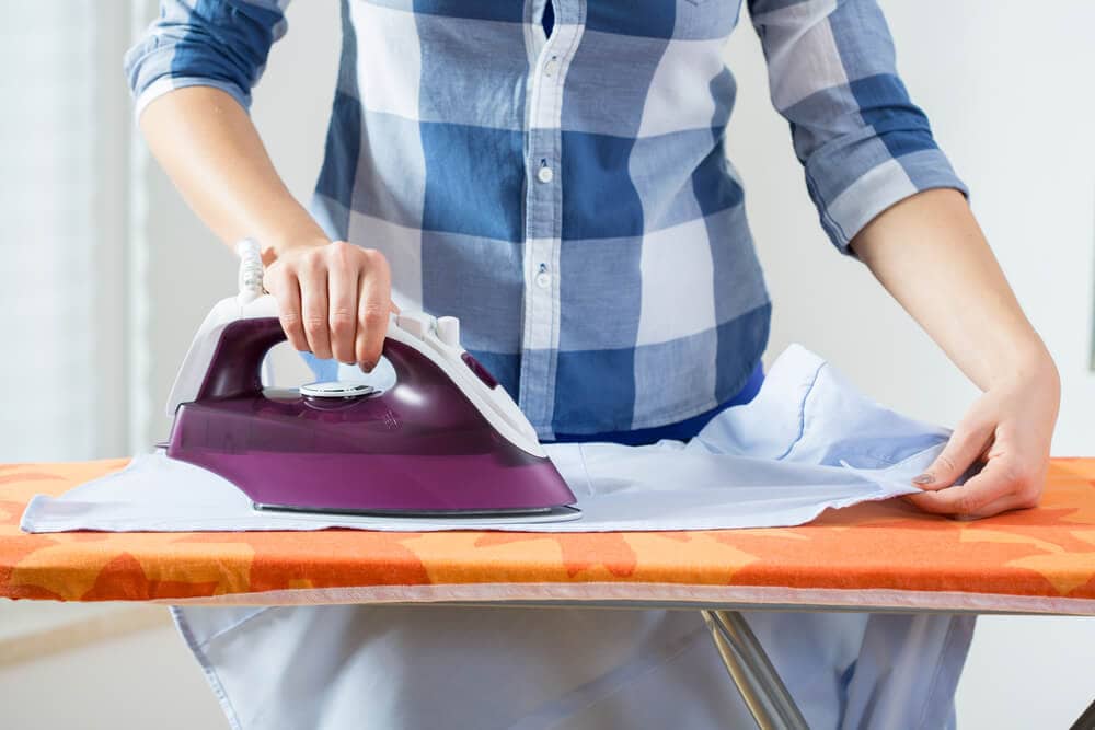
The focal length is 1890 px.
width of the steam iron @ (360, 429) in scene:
0.13 m
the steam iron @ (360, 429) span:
0.27 m
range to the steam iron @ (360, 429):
1.25 m
